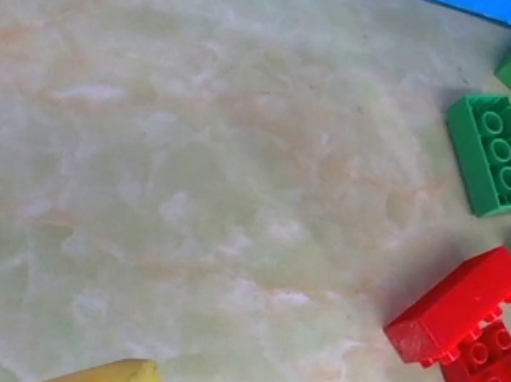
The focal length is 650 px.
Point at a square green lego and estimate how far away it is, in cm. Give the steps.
Pixel: (480, 121)
Endpoints: (471, 96), (510, 212)
Apparent size = √((510 − 471)² + (212 − 96)²) = 122 px
Actual size ≈ 6.6 cm
Distance from the camera = focal length × actual size / apparent size = 650 × 6.6 / 122 = 35.2 cm
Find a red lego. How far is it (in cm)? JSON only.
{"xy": [429, 331], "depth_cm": 27.1}
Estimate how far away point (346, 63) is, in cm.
34.9
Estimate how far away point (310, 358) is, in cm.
27.7
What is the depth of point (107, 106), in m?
0.28
